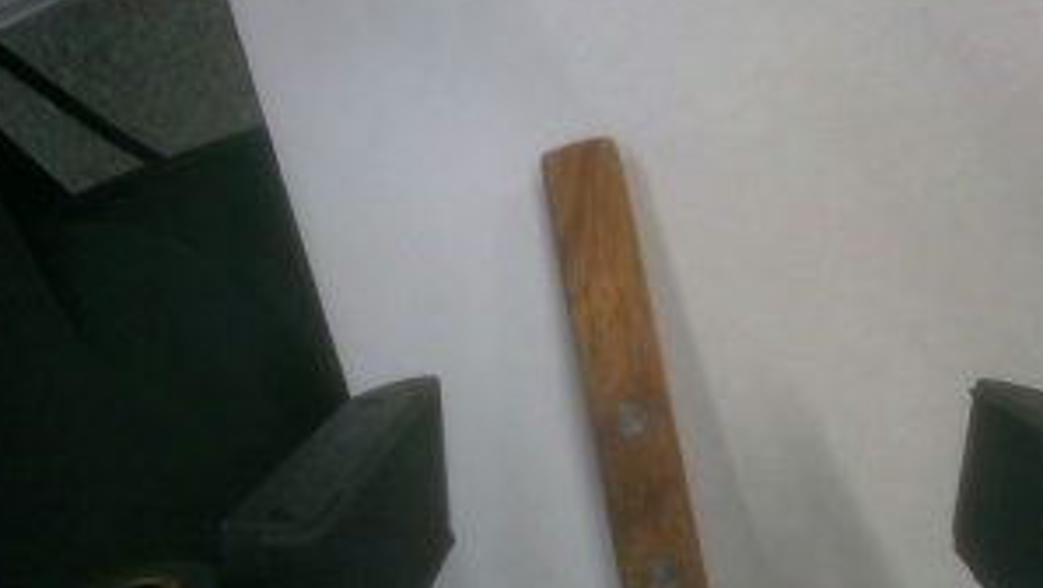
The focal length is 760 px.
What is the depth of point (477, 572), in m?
0.141
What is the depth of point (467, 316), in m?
0.155
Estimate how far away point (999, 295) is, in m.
0.144
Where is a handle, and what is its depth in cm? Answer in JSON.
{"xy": [656, 544], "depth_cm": 12.0}
